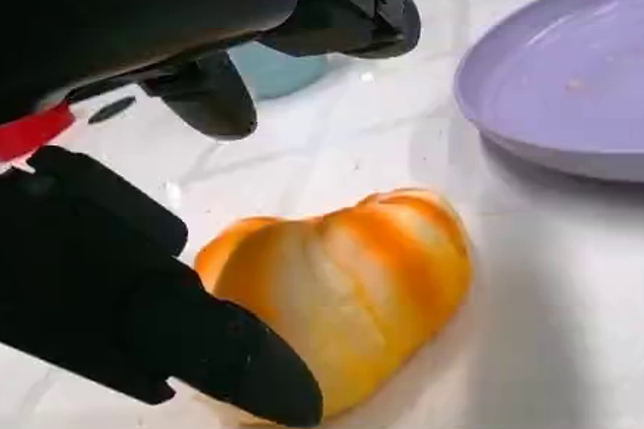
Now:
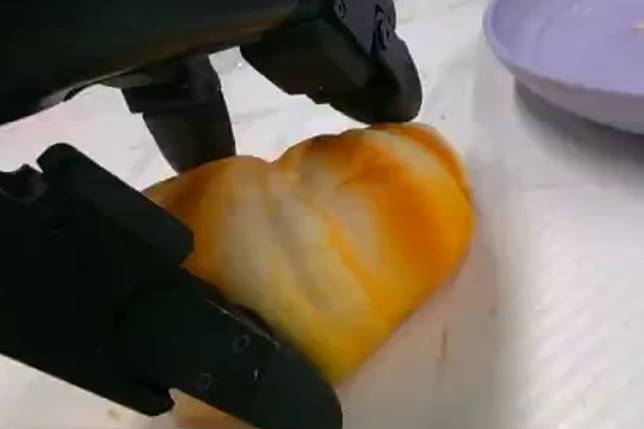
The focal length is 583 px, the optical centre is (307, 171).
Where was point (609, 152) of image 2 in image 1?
[548, 186]
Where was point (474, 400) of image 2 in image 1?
[462, 360]
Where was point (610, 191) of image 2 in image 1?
[548, 216]
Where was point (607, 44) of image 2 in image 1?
[547, 101]
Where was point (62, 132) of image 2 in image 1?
hidden
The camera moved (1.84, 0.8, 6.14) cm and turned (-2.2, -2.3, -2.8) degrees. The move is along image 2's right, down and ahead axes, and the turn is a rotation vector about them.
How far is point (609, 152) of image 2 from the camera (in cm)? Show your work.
Same point in image 1: (548, 186)
Lens distortion: small
With the camera's turn undone = (548, 186) rotated by (2.2, 2.3, 2.8) degrees = (575, 176)
Disparity in x = 575 - 609 = -34 px
Pixels from centre = 575 - 307 = 268 px
Depth = (focal length × move right - pixels from centre × move ahead) / disparity = (583 × 1.84 - 268 × 6.14) / (-34) = (1072.72 - 1645.52) / (-34) = -572.8 / (-34) = 16.8 cm
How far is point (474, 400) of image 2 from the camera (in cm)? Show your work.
Same point in image 1: (462, 360)
Lens distortion: small
With the camera's turn undone = (462, 360) rotated by (2.2, 2.3, 2.8) degrees = (476, 345)
Disparity in y = 345 - 400 = -55 px
Pixels from centre = 345 - 171 = 174 px
Depth = (focal length × move down - pixels from centre × move ahead) / disparity = (583 × 0.8 - 174 × 6.14) / (-55) = (466.4 - 1068.36) / (-55) = -601.96 / (-55) = 10.9 cm
